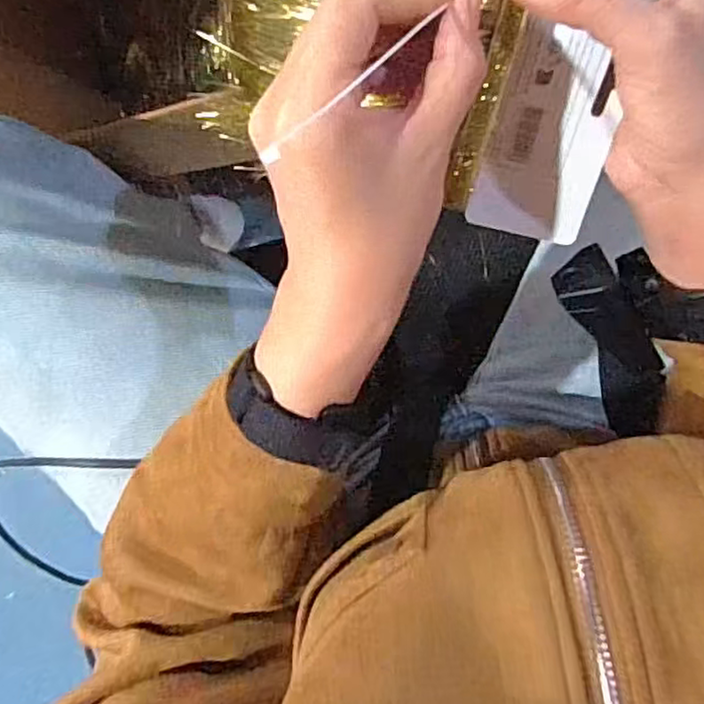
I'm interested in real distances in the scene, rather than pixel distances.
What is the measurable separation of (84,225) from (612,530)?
361 millimetres

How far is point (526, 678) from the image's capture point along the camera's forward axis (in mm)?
217

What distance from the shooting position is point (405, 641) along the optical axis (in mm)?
218

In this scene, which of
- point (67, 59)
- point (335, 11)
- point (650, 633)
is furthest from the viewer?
point (67, 59)

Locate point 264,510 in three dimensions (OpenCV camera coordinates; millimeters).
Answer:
(-37, 65, 301)

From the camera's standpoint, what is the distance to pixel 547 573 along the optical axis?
227mm

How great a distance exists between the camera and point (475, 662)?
218 millimetres

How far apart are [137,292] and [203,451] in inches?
6.26

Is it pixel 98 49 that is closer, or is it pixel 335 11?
pixel 335 11

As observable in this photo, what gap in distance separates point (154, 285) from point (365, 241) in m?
0.241

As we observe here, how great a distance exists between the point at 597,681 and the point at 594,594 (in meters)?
0.024

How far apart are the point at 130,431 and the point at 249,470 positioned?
167 millimetres

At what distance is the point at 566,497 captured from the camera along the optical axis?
24.4cm

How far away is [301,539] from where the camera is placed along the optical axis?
0.314m

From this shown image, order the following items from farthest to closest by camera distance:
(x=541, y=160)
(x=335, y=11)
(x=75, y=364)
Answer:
(x=75, y=364)
(x=541, y=160)
(x=335, y=11)

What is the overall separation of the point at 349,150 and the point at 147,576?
0.221 metres

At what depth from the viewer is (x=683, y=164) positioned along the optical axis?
0.237 metres

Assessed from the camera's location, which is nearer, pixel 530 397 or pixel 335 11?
pixel 335 11

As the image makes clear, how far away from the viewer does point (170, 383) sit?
1.437 ft

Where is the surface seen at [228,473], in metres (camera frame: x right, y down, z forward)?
(-0.054, 0.050, 0.303)

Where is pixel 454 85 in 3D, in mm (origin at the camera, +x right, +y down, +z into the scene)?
(37, -97, 219)

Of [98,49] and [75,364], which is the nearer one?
[75,364]

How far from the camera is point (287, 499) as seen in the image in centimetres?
29.9
